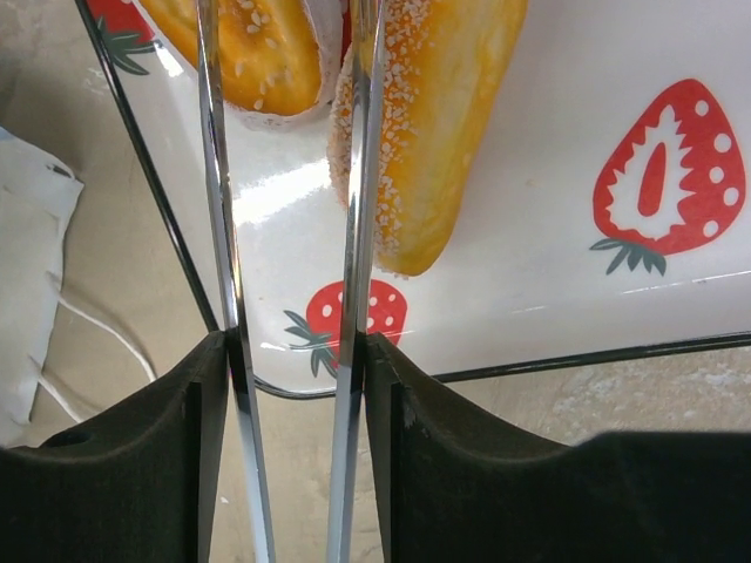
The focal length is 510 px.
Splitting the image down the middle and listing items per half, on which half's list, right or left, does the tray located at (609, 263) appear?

Right

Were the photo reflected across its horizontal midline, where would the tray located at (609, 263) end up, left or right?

Right

